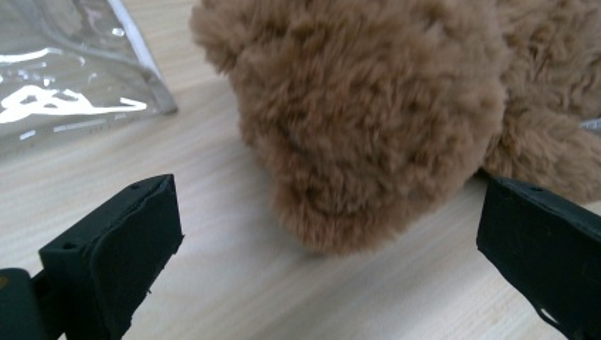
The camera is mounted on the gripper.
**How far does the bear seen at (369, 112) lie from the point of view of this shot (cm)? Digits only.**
10.7

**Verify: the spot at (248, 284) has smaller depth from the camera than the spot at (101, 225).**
No.

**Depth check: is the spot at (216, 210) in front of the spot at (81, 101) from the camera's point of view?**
Yes.

